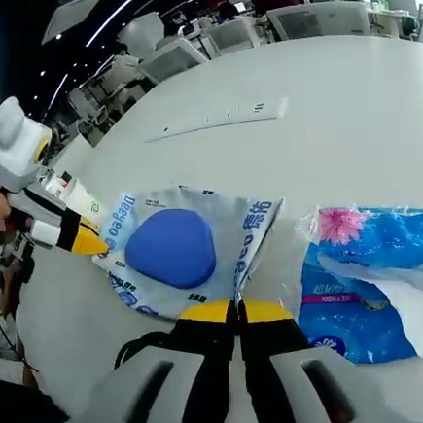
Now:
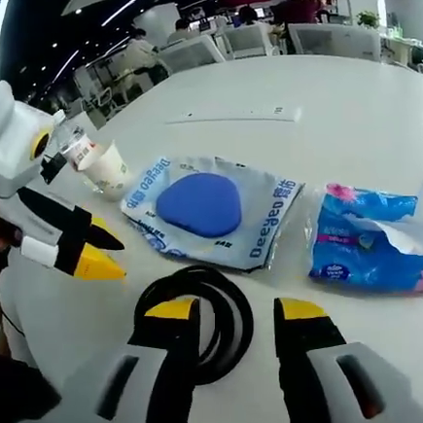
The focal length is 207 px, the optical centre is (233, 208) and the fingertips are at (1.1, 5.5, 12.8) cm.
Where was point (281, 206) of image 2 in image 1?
[250, 242]
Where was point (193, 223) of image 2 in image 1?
[163, 273]
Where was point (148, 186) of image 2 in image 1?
[117, 231]
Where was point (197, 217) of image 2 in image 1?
[167, 265]
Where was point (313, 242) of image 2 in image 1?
[298, 306]
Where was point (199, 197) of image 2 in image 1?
[166, 241]
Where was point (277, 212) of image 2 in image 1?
[246, 251]
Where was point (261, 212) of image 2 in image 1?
[232, 253]
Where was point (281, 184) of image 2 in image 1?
[253, 209]
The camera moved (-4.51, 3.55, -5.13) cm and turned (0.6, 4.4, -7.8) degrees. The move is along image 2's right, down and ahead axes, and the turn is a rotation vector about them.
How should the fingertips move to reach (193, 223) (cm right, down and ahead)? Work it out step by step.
Match in image 1: (163, 273)
Lens distortion: too large to triangulate
Depth by eye ~ 22.3 cm
Right of the camera = (x - centre x) * depth / focal length = (193 - 233) * 22.3 / 207 = -4.3 cm
Down from the camera = (y - centre y) * depth / focal length = (223 - 208) * 22.3 / 207 = 1.6 cm
From the fingertips = (right, down, depth) - fingertips = (-4.3, 1.6, 22.3) - (1.1, 5.5, 12.8) = (-5.4, -3.9, 9.5) cm
Between the fingers? no
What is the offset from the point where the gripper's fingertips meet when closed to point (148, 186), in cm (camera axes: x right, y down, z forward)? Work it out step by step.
Match in image 1: (117, 231)
Lens distortion: too large to triangulate
Depth by eye ~ 27.9 cm
Right of the camera ~ -12.3 cm
Down from the camera ~ -3.2 cm
From the fingertips = (right, down, depth) - fingertips = (-12.3, -3.2, 27.9) - (1.1, 5.5, 12.8) = (-13.4, -8.7, 15.1) cm
Between the fingers? no
